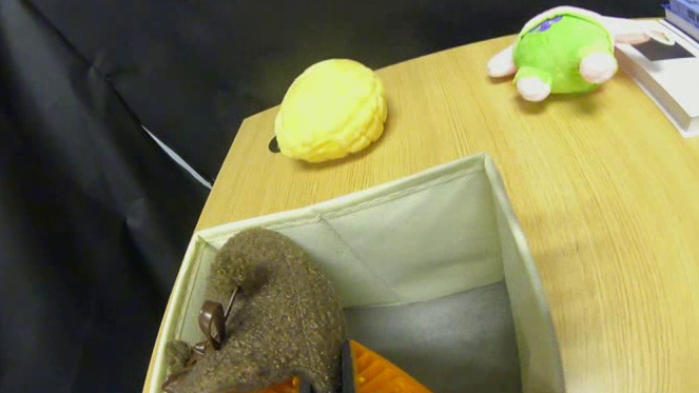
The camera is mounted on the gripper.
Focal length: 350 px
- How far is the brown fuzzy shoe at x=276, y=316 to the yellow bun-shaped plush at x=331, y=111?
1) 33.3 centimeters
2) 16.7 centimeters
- 1
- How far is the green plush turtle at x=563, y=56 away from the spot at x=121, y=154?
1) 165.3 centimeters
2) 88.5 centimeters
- 2
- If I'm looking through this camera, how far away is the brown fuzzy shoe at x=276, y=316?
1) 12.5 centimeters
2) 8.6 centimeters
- 1
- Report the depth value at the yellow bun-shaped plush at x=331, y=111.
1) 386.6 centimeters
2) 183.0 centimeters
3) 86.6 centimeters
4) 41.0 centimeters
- 4
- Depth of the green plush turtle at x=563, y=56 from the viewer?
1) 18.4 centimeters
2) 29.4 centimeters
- 2
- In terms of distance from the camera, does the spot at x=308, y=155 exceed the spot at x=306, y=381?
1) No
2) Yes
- 2
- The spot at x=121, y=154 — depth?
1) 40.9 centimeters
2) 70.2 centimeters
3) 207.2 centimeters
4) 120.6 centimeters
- 2
